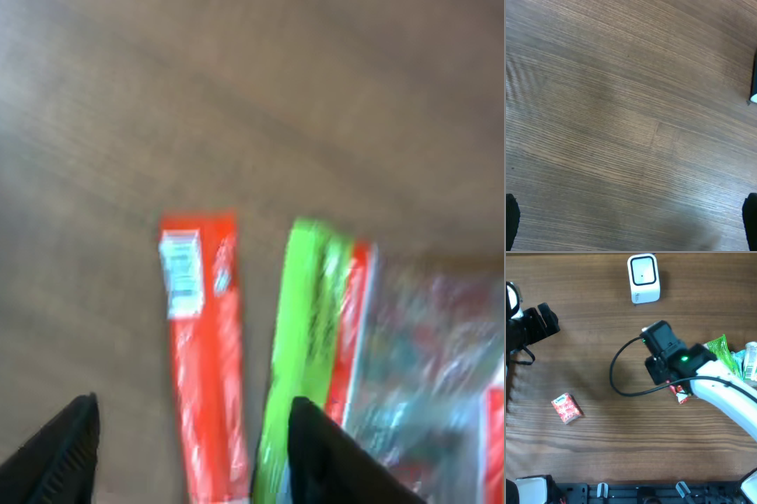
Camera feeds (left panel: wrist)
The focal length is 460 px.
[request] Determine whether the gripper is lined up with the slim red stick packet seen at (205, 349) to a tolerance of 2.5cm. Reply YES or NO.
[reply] NO
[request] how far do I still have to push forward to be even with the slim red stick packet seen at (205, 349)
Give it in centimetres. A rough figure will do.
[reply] 9
